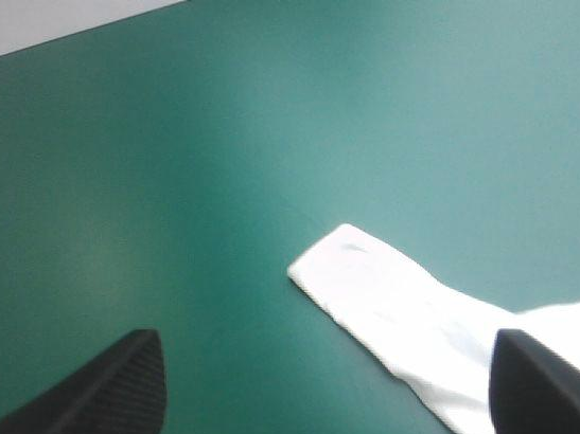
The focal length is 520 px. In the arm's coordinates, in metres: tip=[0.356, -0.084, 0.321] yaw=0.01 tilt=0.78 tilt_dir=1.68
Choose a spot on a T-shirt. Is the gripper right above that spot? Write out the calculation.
T-shirt: at (415, 319)
Going straight down, the gripper lands at: (370, 426)
Gap right in the picture: about 0.036 m
Gap up in the picture: about 0.068 m
Picture right, in the arm's axes = (cos(yaw), sin(yaw)) = (cos(0.01), sin(0.01)) = (1.000, 0.010)
Picture up, in the arm's axes = (-sin(yaw), cos(yaw)) = (-0.010, 1.000)
Move = gap right * picture right + gap up * picture up = 0.036 * (1.000, 0.010) + 0.068 * (-0.010, 1.000) = (0.035, 0.068) m
New position = tip + move = (0.356, -0.084) + (0.035, 0.068) = (0.391, -0.016) m
Length of the move = sqrt(0.035^2 + 0.068^2) = 0.076 m
Lined up (within 0.02 m)? 0.076 >= 0.02, so no
